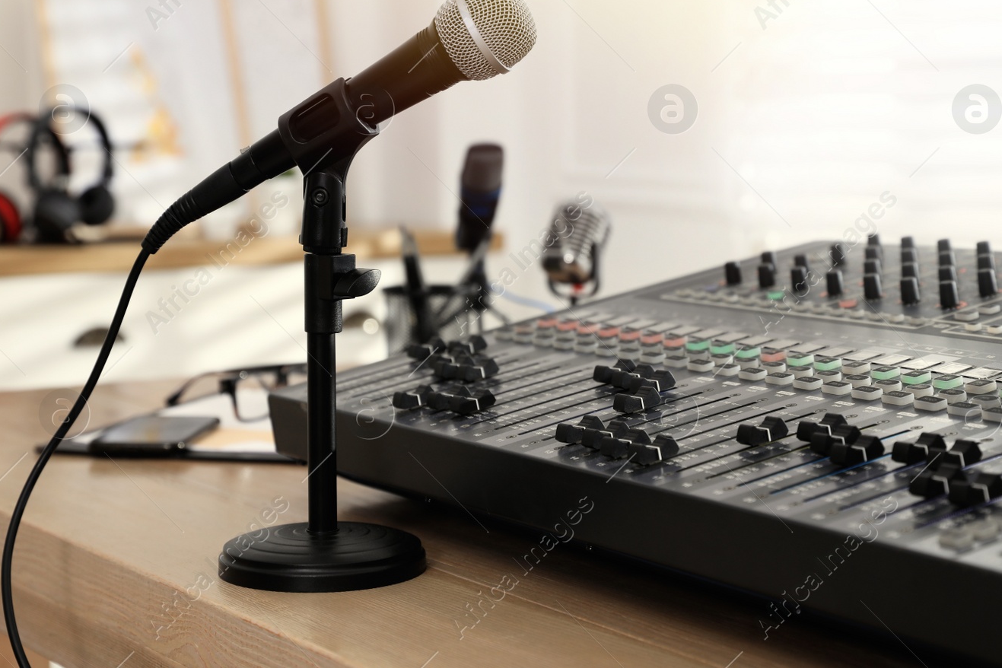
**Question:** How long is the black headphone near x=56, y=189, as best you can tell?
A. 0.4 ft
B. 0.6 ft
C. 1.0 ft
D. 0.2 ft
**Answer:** B

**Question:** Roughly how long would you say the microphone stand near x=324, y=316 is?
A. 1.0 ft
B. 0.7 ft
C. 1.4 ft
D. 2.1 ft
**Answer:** A

